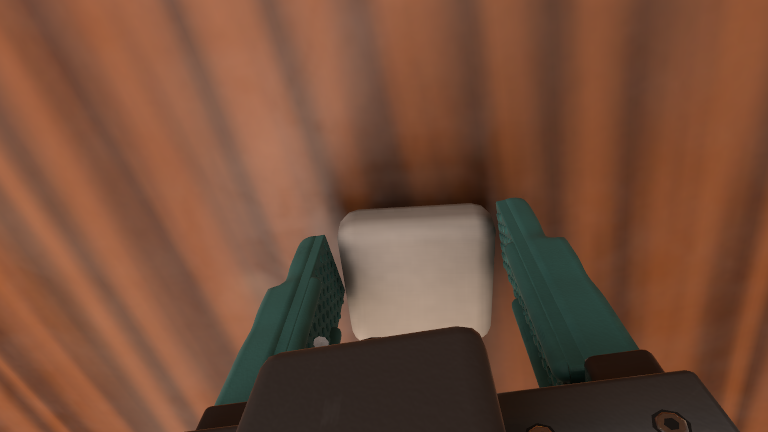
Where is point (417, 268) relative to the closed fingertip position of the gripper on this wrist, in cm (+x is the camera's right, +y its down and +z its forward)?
(0.1, 0.7, -0.5)

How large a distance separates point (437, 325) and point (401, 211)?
0.163ft

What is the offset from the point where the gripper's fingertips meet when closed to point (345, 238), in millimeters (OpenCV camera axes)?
(-26, -4, -8)

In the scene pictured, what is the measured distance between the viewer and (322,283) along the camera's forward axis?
14.0 centimetres

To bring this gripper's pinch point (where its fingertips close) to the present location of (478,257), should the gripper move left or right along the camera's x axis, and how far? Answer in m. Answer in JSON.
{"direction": "right", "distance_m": 0.023}

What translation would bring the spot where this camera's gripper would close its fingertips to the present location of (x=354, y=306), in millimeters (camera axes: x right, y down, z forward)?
(-24, 24, 7)

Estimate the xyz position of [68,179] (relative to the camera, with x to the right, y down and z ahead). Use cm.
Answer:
(-13.5, -1.6, 17.5)

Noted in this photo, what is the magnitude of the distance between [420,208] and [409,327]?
0.050 meters

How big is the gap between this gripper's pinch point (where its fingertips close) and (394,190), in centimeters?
2.8

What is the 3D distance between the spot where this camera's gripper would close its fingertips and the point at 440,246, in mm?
13

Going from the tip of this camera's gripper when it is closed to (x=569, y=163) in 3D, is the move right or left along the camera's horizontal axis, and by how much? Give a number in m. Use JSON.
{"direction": "right", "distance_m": 0.062}

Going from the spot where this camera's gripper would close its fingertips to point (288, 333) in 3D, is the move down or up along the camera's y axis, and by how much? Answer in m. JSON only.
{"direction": "down", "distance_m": 0.019}

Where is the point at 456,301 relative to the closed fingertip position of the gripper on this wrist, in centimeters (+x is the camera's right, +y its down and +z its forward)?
(1.6, 2.1, 0.2)

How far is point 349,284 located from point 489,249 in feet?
0.180

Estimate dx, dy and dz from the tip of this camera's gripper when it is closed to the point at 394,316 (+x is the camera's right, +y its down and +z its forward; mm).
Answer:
(-8, 28, 7)

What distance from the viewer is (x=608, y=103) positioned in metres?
0.151

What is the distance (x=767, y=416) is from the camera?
227 mm

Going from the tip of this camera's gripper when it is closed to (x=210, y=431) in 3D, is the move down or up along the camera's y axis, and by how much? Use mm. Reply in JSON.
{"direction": "down", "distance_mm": 27}

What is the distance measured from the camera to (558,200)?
0.558ft

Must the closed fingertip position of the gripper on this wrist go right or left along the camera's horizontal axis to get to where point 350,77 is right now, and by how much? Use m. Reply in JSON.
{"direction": "left", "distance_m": 0.024}
